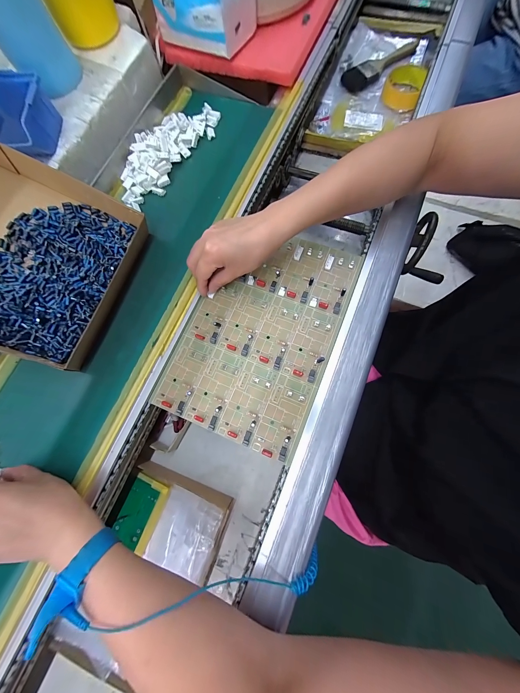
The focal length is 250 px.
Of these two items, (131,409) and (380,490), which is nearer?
(131,409)

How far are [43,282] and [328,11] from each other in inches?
25.62

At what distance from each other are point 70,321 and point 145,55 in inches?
17.29

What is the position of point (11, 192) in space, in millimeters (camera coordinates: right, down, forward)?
(-327, -202, 330)

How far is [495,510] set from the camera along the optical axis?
0.568 ft

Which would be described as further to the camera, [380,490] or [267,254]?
[380,490]

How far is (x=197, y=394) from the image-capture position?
31.3 cm

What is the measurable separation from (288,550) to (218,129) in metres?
0.594

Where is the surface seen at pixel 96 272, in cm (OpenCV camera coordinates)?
(-20.4, -9.3, 31.4)

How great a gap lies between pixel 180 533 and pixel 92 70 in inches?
26.68

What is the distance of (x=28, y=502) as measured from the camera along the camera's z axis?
0.741 feet

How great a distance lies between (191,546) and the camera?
13.05 inches

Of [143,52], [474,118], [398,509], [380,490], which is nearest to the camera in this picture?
[474,118]

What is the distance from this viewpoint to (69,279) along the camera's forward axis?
30.8 centimetres

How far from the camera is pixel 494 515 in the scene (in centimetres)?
17.2

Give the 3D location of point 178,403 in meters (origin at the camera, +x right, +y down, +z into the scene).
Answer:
(-0.100, 0.070, 0.310)

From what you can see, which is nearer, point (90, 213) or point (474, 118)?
point (474, 118)

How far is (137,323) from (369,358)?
298 millimetres

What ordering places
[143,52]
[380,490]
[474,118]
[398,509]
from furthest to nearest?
[143,52], [380,490], [398,509], [474,118]

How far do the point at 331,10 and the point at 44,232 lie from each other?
0.598 meters

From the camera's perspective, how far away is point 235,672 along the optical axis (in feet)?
0.587

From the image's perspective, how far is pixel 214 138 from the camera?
407 millimetres

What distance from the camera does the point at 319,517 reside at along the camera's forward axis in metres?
0.261
